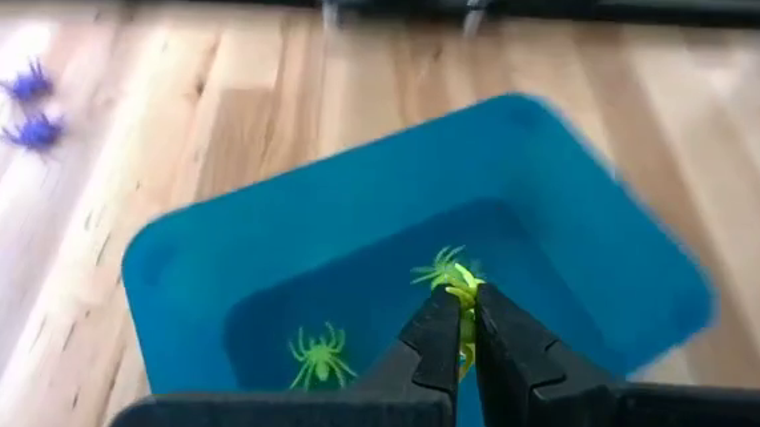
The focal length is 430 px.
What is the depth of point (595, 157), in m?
0.182
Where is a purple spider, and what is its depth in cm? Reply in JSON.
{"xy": [37, 133], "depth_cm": 24.9}
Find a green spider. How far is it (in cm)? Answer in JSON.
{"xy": [321, 361], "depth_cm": 19.5}
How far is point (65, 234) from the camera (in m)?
0.219
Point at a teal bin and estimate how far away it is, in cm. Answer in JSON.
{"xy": [282, 257], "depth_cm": 20.2}
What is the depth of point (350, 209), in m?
0.202
